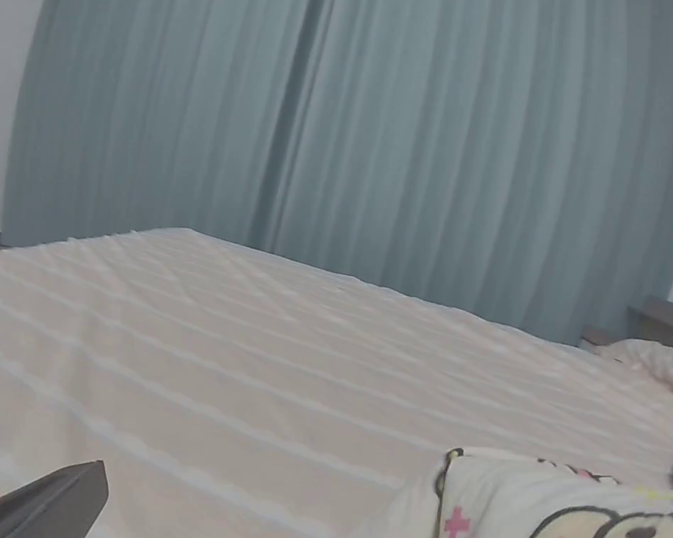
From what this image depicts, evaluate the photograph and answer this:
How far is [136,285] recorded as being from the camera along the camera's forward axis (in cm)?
53.8

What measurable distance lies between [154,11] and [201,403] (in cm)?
177.6

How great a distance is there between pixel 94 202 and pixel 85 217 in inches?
3.51

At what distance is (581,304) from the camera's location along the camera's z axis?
4.775 feet

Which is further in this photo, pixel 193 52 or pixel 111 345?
pixel 193 52

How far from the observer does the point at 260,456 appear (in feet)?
0.862

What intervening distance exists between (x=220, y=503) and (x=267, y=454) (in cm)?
6.7

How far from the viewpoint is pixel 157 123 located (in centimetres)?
139.1

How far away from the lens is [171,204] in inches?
56.43

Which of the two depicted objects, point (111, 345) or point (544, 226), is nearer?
point (111, 345)

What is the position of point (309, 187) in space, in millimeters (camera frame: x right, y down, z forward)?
(-101, -311, 1397)

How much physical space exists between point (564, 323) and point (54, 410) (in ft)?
5.326

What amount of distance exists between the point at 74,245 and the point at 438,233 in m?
1.183

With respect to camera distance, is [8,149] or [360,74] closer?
[360,74]

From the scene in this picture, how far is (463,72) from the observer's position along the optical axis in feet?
4.256

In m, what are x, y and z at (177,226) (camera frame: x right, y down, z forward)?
(-0.656, -0.186, 1.439)

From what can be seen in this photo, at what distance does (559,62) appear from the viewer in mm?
1259

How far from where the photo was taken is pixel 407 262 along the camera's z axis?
1.402 metres

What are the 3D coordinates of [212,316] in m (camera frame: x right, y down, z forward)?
(-0.180, 0.070, 0.514)

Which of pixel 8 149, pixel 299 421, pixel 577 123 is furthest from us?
pixel 8 149

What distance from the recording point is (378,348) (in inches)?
23.15

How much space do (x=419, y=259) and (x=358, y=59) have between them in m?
0.791

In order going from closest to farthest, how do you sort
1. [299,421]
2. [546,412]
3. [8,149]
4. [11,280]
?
[299,421]
[11,280]
[546,412]
[8,149]
